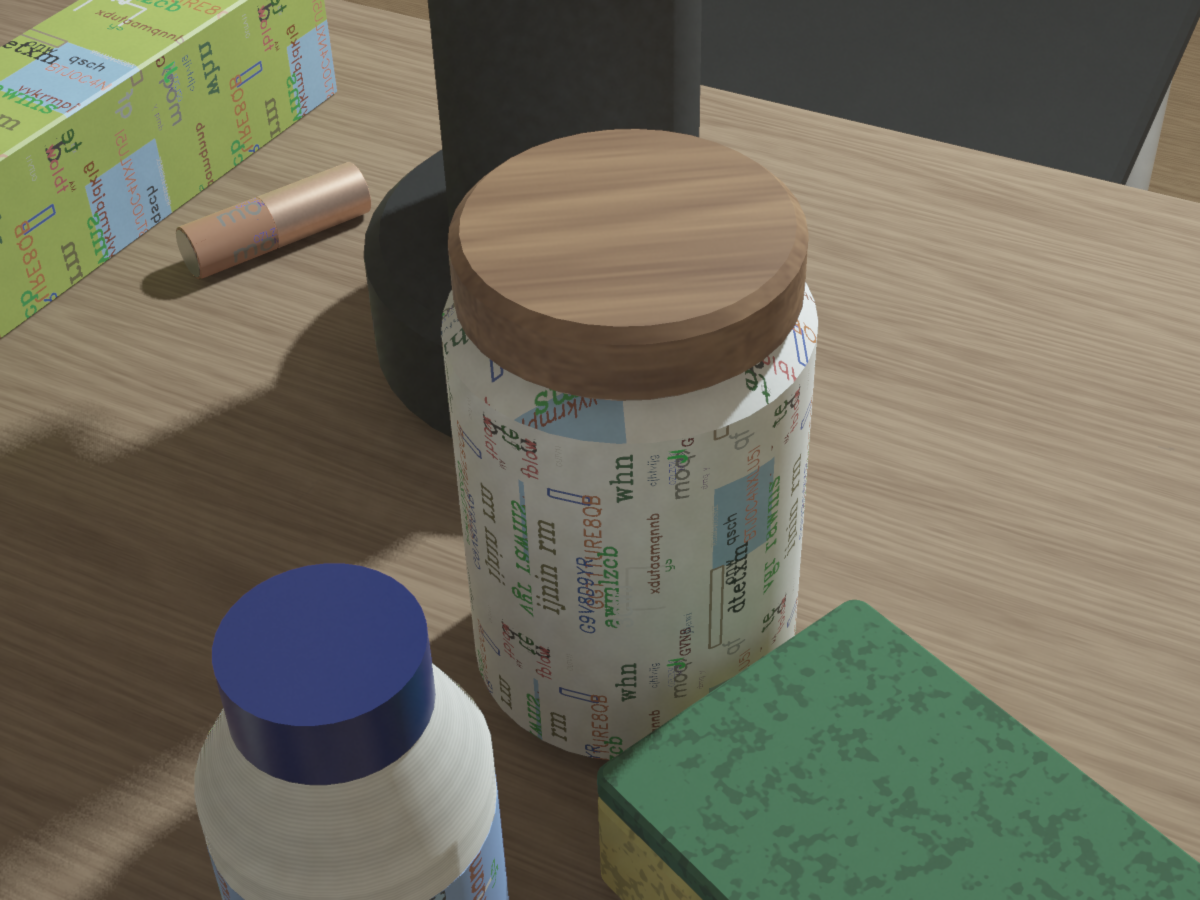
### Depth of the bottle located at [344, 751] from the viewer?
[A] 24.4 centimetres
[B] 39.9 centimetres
A

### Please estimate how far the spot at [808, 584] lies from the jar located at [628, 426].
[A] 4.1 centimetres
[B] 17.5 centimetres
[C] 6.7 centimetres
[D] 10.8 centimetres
D

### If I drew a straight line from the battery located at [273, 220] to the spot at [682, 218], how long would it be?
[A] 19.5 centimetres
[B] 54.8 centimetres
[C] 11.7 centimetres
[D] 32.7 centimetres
A

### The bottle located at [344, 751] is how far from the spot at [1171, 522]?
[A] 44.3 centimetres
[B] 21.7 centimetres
B

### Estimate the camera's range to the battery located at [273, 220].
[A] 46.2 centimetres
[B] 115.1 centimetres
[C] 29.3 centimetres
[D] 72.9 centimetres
A

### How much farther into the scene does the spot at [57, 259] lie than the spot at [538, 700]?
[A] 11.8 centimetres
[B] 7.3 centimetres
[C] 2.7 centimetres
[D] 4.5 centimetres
A

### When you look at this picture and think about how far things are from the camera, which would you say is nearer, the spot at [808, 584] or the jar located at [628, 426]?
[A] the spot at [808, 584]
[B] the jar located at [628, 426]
B

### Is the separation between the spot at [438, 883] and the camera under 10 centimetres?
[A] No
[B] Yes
A

